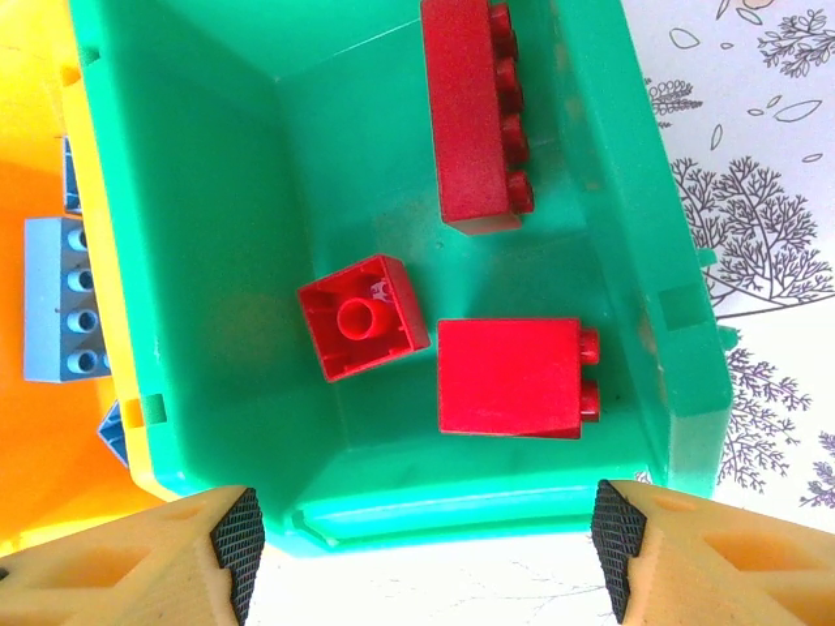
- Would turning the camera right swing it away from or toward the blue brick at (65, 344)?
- away from
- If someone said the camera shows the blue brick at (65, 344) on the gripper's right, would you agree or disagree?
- disagree
